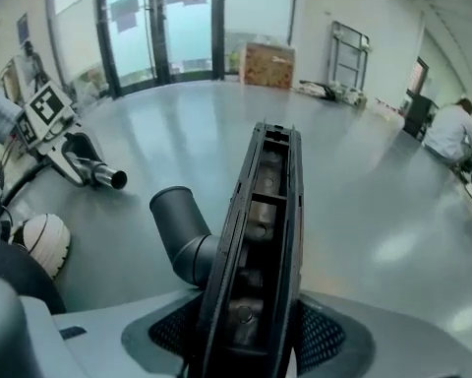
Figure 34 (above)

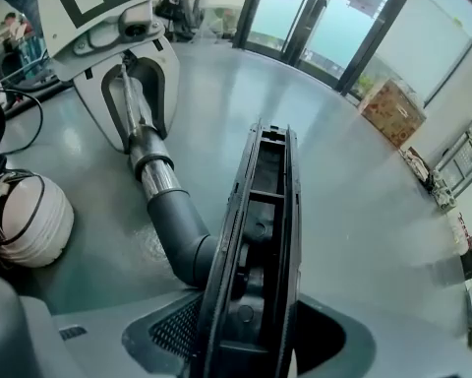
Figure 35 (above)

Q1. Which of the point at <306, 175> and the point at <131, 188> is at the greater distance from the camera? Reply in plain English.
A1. Ranking the point at <306, 175> and the point at <131, 188> by depth, the farther comes out as the point at <306, 175>.

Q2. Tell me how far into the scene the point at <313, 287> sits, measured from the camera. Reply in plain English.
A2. Measured from the camera, the point at <313, 287> is 14.4 cm away.

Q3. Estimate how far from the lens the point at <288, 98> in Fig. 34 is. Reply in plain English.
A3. Relative to the camera, the point at <288, 98> in Fig. 34 sits at a depth of 98.2 cm.

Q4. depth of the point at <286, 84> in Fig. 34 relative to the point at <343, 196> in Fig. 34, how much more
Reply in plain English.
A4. Relative to the point at <343, 196> in Fig. 34, the point at <286, 84> in Fig. 34 is further back by 146.6 cm.

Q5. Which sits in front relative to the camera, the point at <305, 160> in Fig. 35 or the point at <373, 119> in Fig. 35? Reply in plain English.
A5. Between the point at <305, 160> in Fig. 35 and the point at <373, 119> in Fig. 35, the one more in the foreground is the point at <305, 160> in Fig. 35.

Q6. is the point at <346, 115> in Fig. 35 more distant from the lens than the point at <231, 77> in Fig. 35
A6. Yes.

